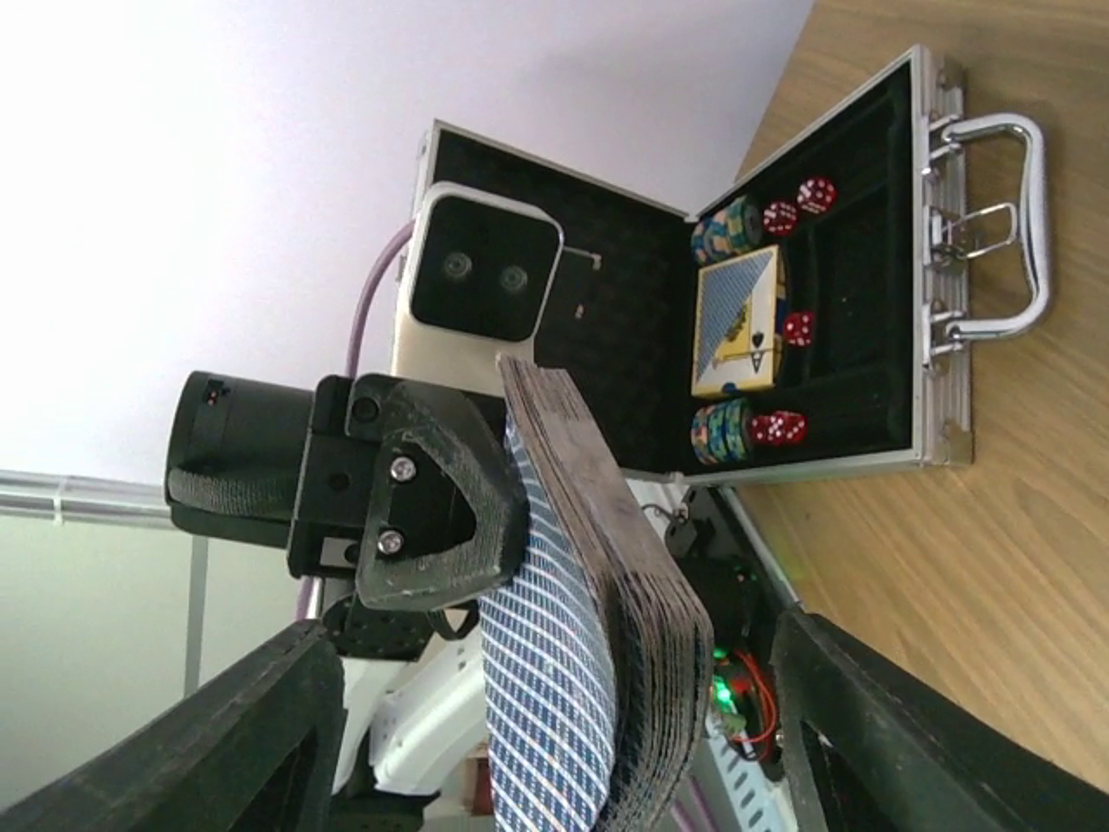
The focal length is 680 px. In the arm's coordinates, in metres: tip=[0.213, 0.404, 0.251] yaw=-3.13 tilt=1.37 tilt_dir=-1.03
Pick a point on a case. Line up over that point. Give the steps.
Case: pixel (879, 385)
Spot straight below the gripper: (587, 654)
Offset right in the picture ≈ -0.107 m (measured parallel to the ground, though from here the point appears right of the landing spot)
Offset up in the picture ≈ 0.166 m
Picture right, in the arm's axes = (cos(yaw), sin(yaw)) = (cos(-3.13), sin(-3.13)) = (-1.000, -0.012)
Picture up, in the arm's axes = (-sin(yaw), cos(yaw)) = (0.012, -1.000)
Move = offset right × picture right + offset up × picture up = -0.107 × (-1.000, -0.012) + 0.166 × (0.012, -1.000) = (0.109, -0.165) m
Target = tip + move = (0.213, 0.404) + (0.109, -0.165) = (0.322, 0.239) m
Distance to move = √(0.109² + (-0.165)²) = 0.198 m
Lined up to begin with (within 0.02 m)? 0.198 ≥ 0.02, so no
